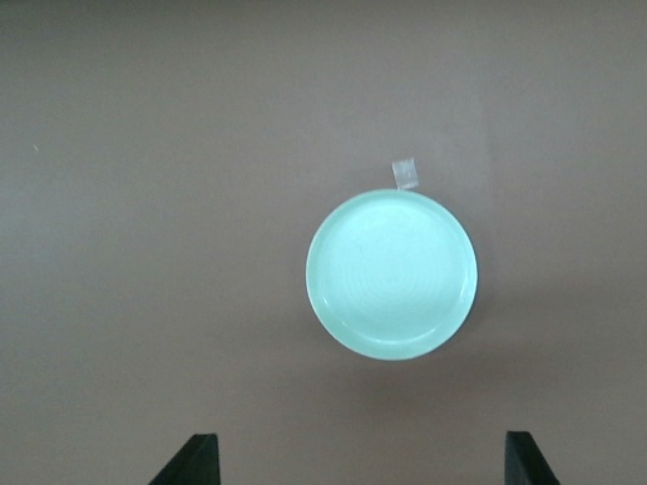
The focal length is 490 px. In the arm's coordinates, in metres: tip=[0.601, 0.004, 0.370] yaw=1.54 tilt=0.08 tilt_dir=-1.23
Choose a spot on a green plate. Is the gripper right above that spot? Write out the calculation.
Green plate: at (393, 267)
Spot straight below the gripper: (409, 276)
Gap right in the picture ~ -0.017 m
Gap up in the picture ~ 0.010 m
Picture right, in the arm's axes = (cos(yaw), sin(yaw)) = (cos(1.54), sin(1.54)) = (0.031, 1.000)
Picture up, in the arm's axes = (-sin(yaw), cos(yaw)) = (-1.000, 0.031)
Move = gap right * picture right + gap up * picture up = -0.017 * (0.031, 1.000) + 0.010 * (-1.000, 0.031) = (-0.011, -0.017) m
New position = tip + move = (0.601, 0.004) + (-0.011, -0.017) = (0.590, -0.013) m
Length of the move = sqrt((-0.011)**2 + (-0.017)**2) = 0.02025 m
Lined up (within 0.02 m)? 0.02025 >= 0.02, so no
